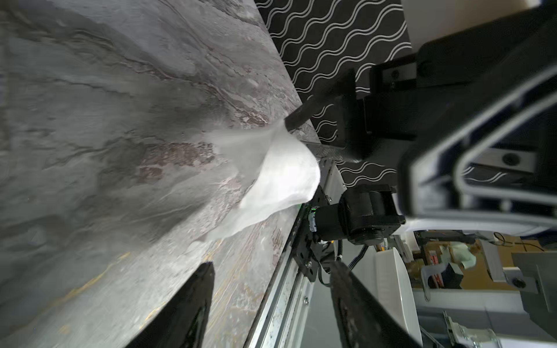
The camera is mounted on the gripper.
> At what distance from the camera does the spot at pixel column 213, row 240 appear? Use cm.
Roughly 21.2 centimeters.
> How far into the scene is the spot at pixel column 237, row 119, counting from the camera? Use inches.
Maybe 12.0 inches.
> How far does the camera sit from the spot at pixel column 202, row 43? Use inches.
Roughly 11.4 inches from the viewpoint.
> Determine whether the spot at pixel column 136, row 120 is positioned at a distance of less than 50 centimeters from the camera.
Yes.
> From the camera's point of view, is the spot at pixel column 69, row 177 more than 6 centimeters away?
Yes.
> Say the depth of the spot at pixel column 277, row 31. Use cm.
It's about 56.7 centimeters away.
